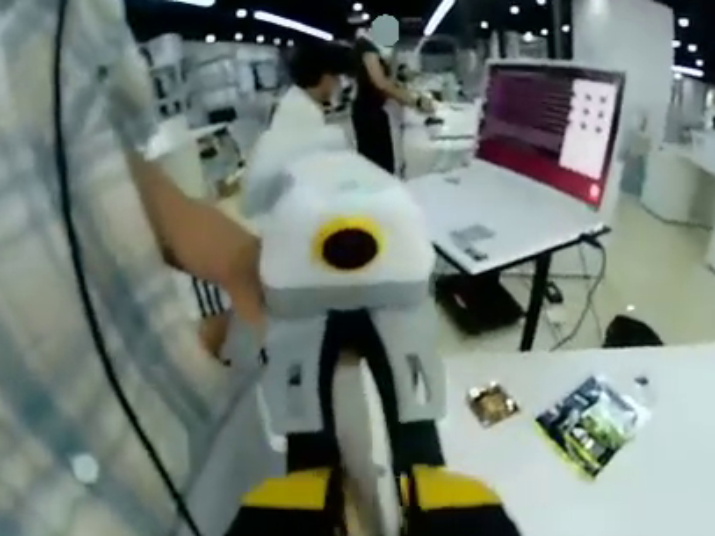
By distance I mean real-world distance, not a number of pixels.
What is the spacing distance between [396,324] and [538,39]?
5786mm

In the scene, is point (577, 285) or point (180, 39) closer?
point (577, 285)

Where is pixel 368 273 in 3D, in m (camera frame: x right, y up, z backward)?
(0.004, -0.002, -0.150)

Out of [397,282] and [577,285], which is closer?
[397,282]

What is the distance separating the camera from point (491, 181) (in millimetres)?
620

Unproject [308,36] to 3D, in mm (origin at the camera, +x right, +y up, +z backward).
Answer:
(-776, 3572, -4800)

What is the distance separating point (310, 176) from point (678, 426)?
0.57 meters

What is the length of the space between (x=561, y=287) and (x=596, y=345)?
0.49 meters

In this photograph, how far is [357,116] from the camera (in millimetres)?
2123

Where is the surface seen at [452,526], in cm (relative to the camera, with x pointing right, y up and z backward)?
(2.3, -6.3, -7.2)

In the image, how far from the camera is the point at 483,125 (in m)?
0.68

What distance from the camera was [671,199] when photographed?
8.083 feet

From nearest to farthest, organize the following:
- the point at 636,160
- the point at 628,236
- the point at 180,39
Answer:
the point at 628,236 < the point at 636,160 < the point at 180,39

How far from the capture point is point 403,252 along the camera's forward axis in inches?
5.65

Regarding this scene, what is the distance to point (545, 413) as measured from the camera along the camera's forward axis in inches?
15.98

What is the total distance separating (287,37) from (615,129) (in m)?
5.76

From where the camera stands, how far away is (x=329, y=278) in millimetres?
151

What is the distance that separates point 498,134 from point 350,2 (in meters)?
5.12

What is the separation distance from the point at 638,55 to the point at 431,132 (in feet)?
11.97

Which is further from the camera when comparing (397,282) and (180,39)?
(180,39)

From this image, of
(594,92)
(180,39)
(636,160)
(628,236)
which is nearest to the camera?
(594,92)

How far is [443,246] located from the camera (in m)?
0.46

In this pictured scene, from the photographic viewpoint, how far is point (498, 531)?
6.7 cm
